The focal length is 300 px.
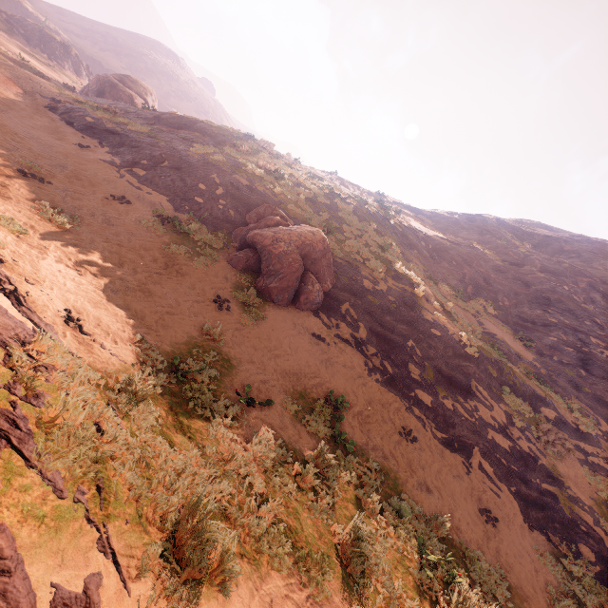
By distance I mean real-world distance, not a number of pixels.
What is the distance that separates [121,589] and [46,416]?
1568 mm

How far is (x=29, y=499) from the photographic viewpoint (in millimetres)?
2174

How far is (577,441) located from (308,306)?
12497 mm

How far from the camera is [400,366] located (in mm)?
11406

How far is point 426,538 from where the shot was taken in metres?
6.00

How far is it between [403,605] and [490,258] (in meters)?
27.7

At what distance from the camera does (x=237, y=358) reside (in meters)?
7.53

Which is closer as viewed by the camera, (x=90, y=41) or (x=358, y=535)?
(x=358, y=535)

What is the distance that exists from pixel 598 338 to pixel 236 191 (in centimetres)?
2465

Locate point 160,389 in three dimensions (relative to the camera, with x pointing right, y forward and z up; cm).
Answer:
(-229, 484, -137)

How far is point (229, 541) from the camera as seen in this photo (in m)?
2.85

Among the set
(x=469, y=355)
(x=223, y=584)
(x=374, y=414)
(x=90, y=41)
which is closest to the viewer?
(x=223, y=584)

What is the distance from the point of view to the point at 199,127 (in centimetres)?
2152

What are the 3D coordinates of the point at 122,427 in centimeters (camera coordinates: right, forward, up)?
(-215, 360, -146)

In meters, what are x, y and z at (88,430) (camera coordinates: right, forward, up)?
(-2.11, 2.99, -1.25)

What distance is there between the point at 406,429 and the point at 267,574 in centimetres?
691

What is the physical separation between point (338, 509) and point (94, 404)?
14.3 feet

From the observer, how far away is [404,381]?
10992 mm

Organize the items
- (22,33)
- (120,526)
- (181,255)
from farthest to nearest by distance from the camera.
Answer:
(22,33) → (181,255) → (120,526)

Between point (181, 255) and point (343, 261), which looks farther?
point (343, 261)

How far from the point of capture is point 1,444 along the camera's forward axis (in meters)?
2.27

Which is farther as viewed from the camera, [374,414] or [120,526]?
[374,414]

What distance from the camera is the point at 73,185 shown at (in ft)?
33.9
